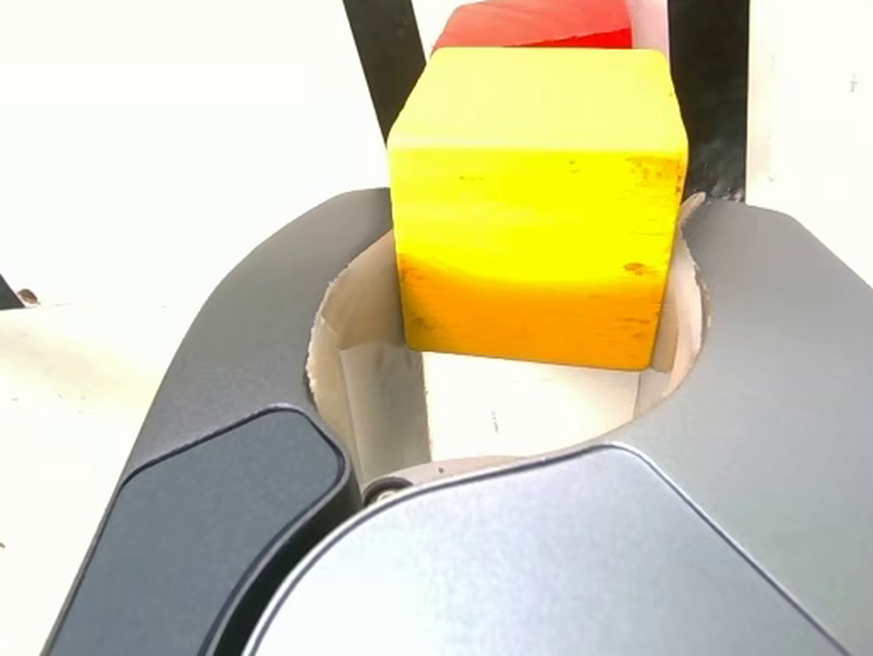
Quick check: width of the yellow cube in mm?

I'd estimate 39 millimeters.

